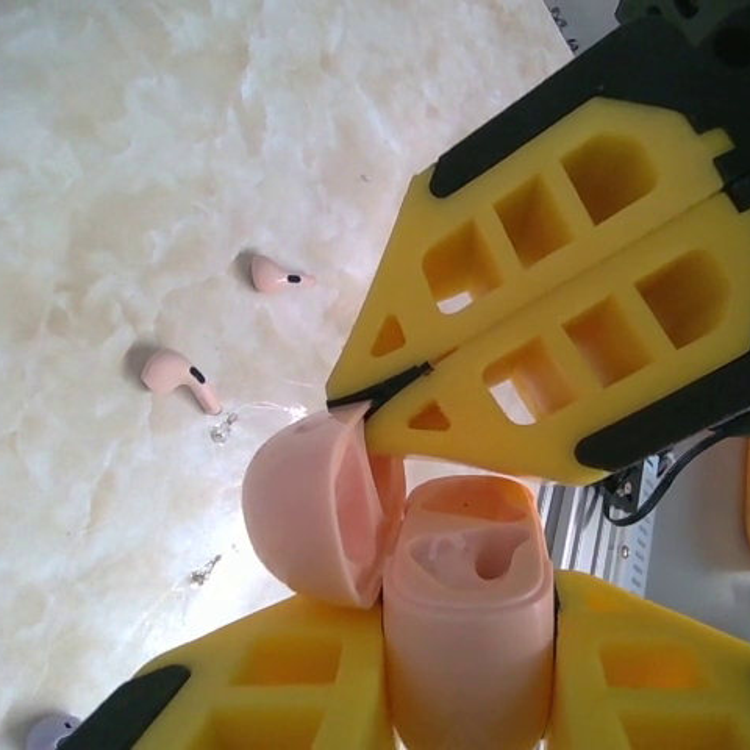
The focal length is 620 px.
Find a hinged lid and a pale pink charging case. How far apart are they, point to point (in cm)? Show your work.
Hinged lid: pixel (307, 508), depth: about 7.2 cm
Pale pink charging case: pixel (463, 625), depth: about 6.7 cm
Gap across the image: about 2.2 cm
Depth gap = 7.2 - 6.7 = 0.5 cm
Total distance = sqrt(gap across the image^2 + depth gap^2) = sqrt(2.2^2 + 0.5^2) = 2.3 cm
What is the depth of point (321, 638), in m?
0.072
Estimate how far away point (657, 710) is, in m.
0.061
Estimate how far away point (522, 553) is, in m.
0.078
